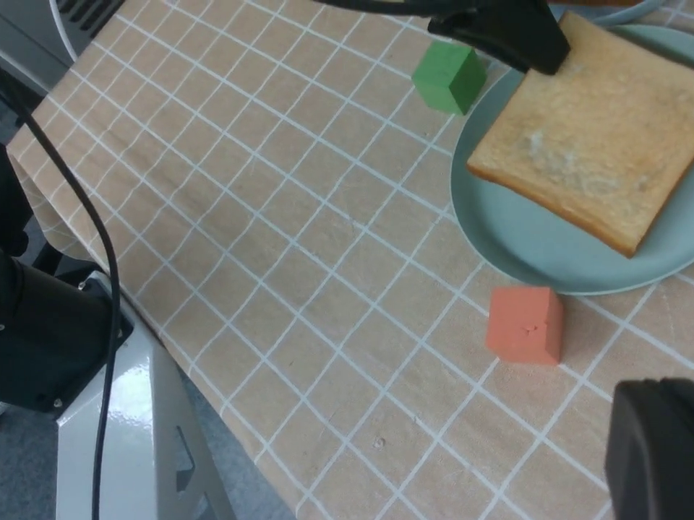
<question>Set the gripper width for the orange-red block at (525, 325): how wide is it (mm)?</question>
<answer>about 44 mm</answer>
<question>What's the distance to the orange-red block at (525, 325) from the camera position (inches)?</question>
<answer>about 14.3 in</answer>
